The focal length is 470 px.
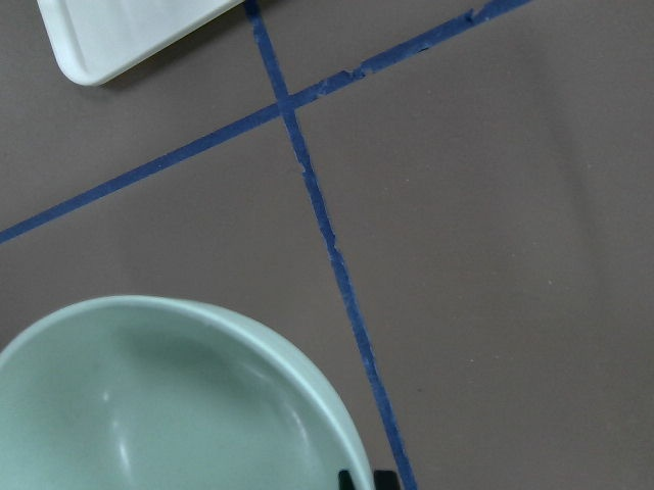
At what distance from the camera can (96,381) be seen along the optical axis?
0.626ft

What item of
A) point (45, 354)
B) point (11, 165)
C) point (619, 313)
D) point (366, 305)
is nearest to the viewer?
point (45, 354)

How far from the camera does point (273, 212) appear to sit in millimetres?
342

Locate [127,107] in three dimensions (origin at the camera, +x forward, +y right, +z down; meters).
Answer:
(0.374, -0.159, -0.108)

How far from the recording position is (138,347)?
190 millimetres

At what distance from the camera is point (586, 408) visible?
0.942 ft

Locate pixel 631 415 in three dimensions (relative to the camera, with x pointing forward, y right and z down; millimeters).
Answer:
(279, 180, 103)

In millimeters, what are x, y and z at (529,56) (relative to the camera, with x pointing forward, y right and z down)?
(277, 118, -110)

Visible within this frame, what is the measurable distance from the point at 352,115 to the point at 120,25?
202mm

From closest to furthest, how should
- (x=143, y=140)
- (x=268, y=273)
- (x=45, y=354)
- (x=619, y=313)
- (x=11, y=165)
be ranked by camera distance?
(x=45, y=354) → (x=619, y=313) → (x=268, y=273) → (x=143, y=140) → (x=11, y=165)

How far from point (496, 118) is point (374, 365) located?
0.592ft

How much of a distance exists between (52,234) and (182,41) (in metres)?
0.206

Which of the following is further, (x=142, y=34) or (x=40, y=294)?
(x=40, y=294)

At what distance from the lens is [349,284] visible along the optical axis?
1.077 feet

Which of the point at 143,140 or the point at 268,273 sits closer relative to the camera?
the point at 268,273

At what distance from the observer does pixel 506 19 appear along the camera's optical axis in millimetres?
279

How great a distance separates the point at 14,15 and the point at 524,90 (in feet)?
1.372

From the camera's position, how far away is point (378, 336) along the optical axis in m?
0.326

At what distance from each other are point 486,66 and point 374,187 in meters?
0.099

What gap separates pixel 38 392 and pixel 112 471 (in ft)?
0.144

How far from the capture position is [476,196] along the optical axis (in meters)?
0.295

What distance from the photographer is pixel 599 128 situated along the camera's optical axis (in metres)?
0.269

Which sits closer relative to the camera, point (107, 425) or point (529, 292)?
point (107, 425)
